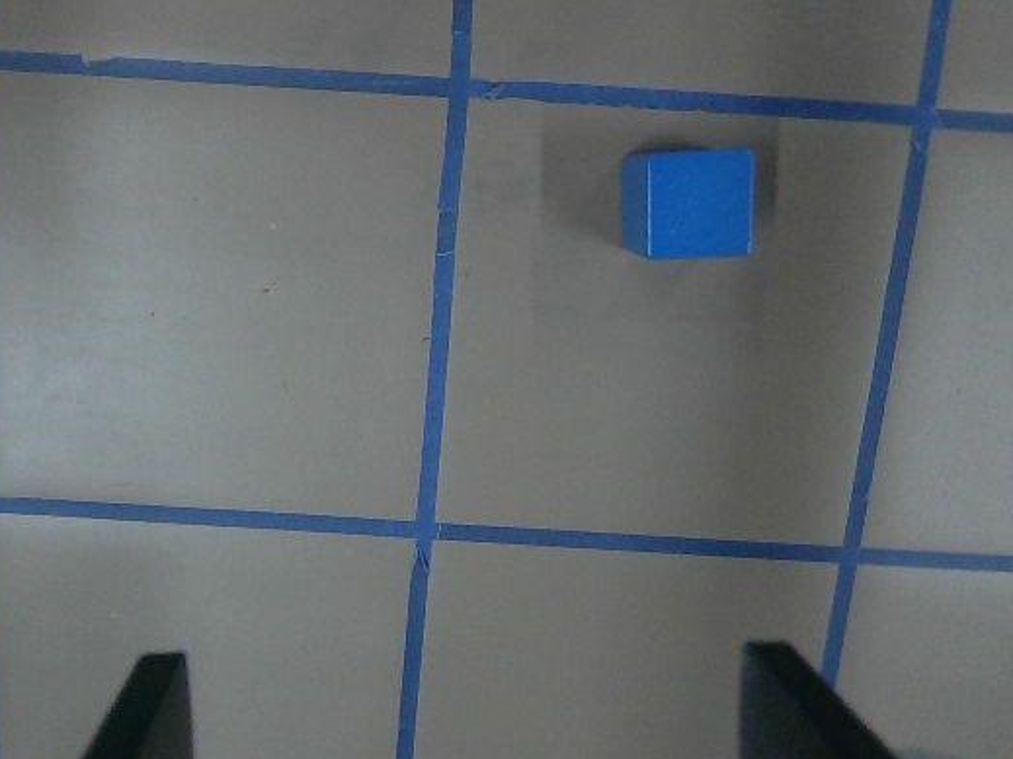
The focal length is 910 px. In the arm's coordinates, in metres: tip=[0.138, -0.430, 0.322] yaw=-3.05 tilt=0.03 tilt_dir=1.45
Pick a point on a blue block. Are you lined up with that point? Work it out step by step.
Blue block: pixel (686, 199)
Going straight down, the gripper lands at: (423, 372)
Gap right in the image ≈ 0.121 m
Gap up in the image ≈ 0.085 m
Image right, in the arm's axes = (cos(yaw), sin(yaw)) = (cos(-3.05), sin(-3.05)) = (-0.996, -0.091)
Image up, in the arm's axes = (-sin(yaw), cos(yaw)) = (0.091, -0.996)
Move = gap right × image right + gap up × image up = 0.121 × (-0.996, -0.091) + 0.085 × (0.091, -0.996) = (-0.113, -0.096) m
Target = tip + move = (0.138, -0.430) + (-0.113, -0.096) = (0.025, -0.526) m
Distance to move = √((-0.113)² + (-0.096)²) = 0.148 m
Lined up (within 0.02 m)? 0.148 ≥ 0.02, so no
